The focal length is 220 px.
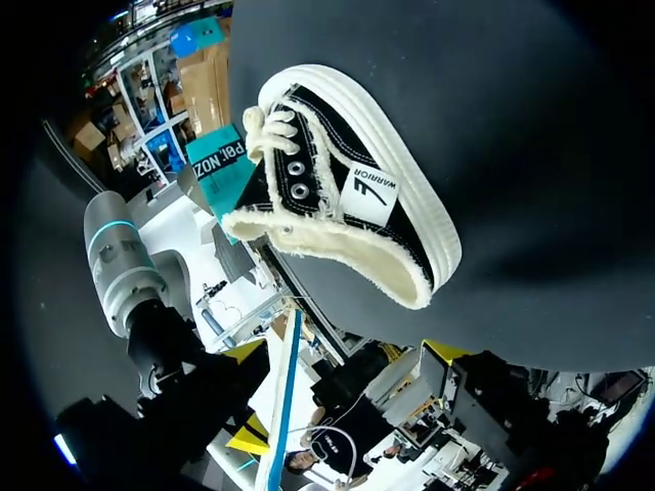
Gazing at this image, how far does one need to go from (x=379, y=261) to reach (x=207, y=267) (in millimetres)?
3177

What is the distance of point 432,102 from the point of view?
101 mm

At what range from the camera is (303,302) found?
4.545 feet

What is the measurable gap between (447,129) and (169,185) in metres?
3.697

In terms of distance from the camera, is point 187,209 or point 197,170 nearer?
point 197,170

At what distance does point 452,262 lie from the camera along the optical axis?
0.147 meters

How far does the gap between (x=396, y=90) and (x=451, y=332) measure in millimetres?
247

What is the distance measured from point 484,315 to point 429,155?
146mm

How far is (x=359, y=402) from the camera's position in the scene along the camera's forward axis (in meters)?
1.332

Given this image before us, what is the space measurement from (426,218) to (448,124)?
0.220ft

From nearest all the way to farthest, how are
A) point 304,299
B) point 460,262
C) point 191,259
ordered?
point 460,262, point 304,299, point 191,259

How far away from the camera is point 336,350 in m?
1.380

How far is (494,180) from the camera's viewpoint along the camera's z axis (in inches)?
3.94

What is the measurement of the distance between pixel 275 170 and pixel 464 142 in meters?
0.121

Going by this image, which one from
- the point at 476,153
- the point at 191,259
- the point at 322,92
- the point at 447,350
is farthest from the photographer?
the point at 191,259

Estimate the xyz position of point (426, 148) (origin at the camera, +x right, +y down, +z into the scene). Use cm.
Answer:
(6.0, -7.9, 12.8)

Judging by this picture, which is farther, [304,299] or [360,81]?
[304,299]

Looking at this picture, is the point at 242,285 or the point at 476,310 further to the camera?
the point at 242,285

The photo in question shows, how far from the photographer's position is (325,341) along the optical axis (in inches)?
55.83

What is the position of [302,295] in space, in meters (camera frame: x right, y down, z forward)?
(-0.254, 0.227, 1.392)

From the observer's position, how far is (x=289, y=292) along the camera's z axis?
139.4 cm

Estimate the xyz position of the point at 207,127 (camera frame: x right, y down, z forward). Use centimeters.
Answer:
(-58.4, -58.3, 66.9)

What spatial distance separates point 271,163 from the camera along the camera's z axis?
12.4cm
